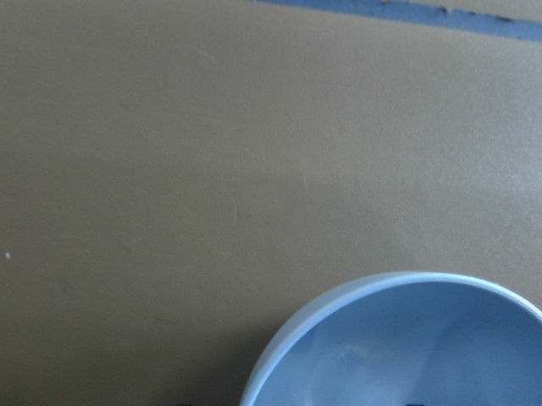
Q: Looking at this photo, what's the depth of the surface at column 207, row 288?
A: 17.6cm.
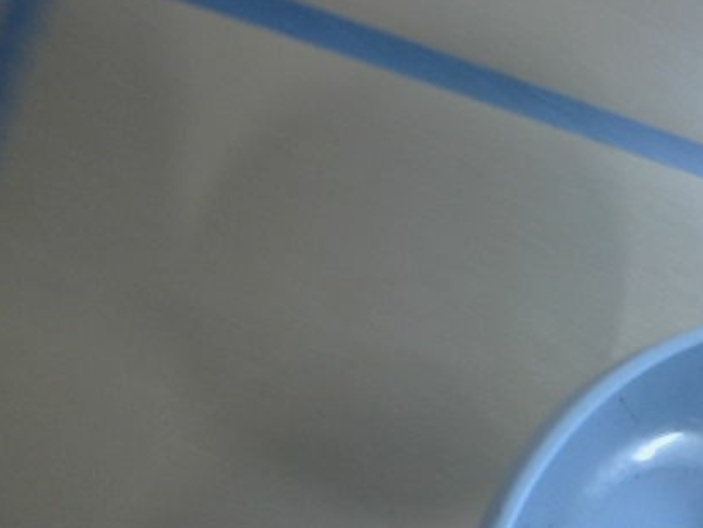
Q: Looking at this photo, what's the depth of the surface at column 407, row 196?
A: 22.0cm.
